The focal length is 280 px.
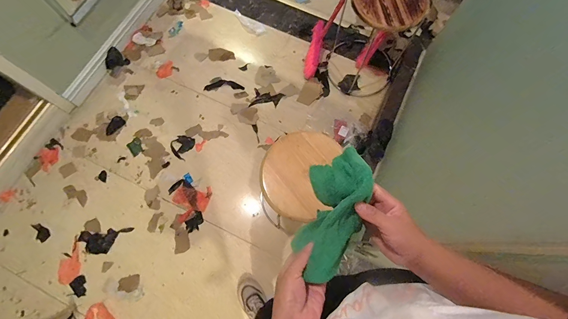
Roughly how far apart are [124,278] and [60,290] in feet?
0.822

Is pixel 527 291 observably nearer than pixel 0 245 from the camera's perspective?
Yes

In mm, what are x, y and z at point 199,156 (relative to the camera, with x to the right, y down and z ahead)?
(-396, -13, 1300)

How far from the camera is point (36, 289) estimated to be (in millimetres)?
1109

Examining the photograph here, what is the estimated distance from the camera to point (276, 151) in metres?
0.859

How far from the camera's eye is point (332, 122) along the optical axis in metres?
1.345

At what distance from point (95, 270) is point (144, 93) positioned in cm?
84.7

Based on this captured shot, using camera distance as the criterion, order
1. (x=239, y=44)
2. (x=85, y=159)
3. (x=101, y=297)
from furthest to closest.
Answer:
(x=239, y=44)
(x=85, y=159)
(x=101, y=297)

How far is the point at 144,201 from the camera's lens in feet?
4.013

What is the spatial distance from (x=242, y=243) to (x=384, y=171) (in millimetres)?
671

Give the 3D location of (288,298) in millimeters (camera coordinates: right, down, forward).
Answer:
(5, 177, 351)

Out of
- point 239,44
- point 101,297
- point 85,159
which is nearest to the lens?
point 101,297

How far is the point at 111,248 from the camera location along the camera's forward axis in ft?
3.846

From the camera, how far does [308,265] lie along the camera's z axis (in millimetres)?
376

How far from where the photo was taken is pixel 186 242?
1.187m

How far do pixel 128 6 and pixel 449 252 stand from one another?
185.6cm

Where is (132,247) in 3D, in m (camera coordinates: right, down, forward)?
(-0.643, 0.375, 1.175)

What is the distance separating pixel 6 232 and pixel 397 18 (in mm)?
1826

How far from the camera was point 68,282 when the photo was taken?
44.53 inches

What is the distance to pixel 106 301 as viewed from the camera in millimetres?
1109

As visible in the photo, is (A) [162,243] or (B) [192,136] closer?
(A) [162,243]

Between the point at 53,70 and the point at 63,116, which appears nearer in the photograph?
the point at 53,70

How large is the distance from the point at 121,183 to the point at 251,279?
2.387ft
